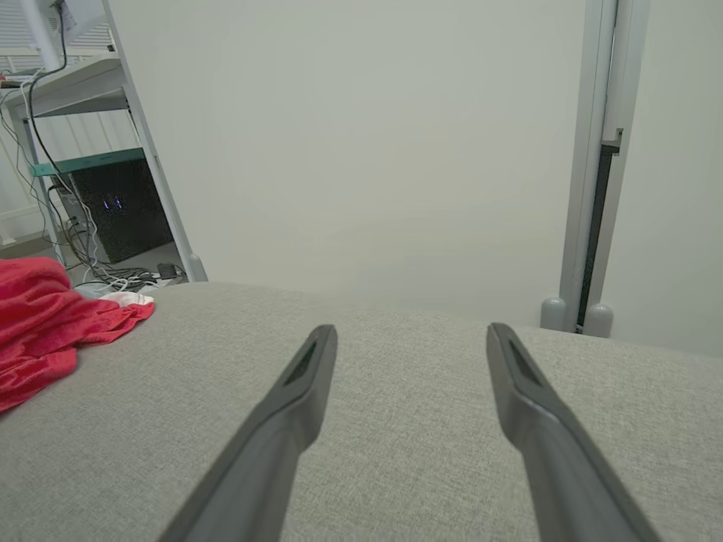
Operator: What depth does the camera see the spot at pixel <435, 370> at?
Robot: From the viewpoint of this photo, the spot at pixel <435, 370> is 25.7 centimetres away.
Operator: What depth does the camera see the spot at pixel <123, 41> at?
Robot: From the viewpoint of this photo, the spot at pixel <123, 41> is 91.1 centimetres away.
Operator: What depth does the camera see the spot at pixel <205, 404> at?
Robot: From the viewpoint of this photo, the spot at pixel <205, 404> is 26.0 centimetres away.
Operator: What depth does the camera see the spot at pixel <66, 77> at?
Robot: From the viewpoint of this photo, the spot at pixel <66, 77> is 119.8 centimetres away.
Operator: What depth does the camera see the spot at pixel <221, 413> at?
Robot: From the viewpoint of this photo, the spot at pixel <221, 413> is 24.8 centimetres away.
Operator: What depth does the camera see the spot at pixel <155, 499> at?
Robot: From the viewpoint of this photo, the spot at pixel <155, 499> is 19.1 centimetres away.
